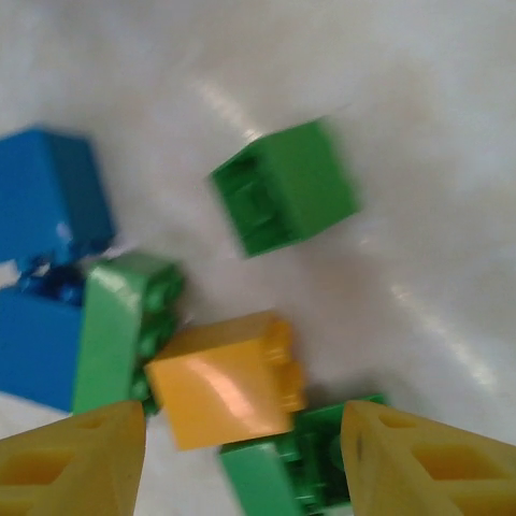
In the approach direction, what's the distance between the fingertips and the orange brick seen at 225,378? 33 millimeters
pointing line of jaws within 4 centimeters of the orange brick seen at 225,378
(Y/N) Y
